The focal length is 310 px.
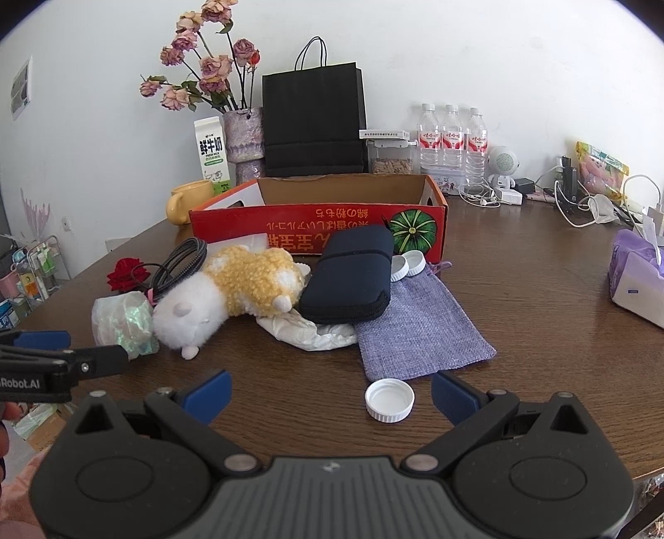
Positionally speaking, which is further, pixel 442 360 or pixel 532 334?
pixel 532 334

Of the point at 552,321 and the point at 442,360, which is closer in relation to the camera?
the point at 442,360

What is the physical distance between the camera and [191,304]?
227 millimetres

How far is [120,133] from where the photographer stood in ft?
2.864

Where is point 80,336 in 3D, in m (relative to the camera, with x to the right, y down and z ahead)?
(-0.293, 0.043, 0.268)

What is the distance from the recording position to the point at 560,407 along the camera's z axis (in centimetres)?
6.9

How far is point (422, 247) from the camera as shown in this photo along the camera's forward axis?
340 millimetres

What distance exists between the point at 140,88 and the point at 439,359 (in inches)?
37.69

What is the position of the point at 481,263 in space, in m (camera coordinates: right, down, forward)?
(0.183, -0.044, 0.348)

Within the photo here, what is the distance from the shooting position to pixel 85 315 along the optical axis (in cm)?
30.8

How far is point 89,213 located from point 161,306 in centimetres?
143.6

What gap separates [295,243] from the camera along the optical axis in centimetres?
36.9

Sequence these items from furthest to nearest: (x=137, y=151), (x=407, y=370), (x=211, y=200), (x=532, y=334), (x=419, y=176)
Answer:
(x=137, y=151), (x=419, y=176), (x=211, y=200), (x=532, y=334), (x=407, y=370)

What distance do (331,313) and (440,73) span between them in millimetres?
762

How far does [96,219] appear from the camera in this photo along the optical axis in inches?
44.18

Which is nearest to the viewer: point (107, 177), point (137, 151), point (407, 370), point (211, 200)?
point (407, 370)

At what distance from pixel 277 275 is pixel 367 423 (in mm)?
127

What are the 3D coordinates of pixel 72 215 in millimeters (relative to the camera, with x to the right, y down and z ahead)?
(-1369, -440, 1149)

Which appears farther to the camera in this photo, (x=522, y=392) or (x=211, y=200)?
(x=211, y=200)

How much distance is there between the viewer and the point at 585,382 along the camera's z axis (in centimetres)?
17.3

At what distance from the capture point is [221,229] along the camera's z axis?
0.377 metres

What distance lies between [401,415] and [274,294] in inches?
4.99

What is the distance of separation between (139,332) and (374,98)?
0.784 meters
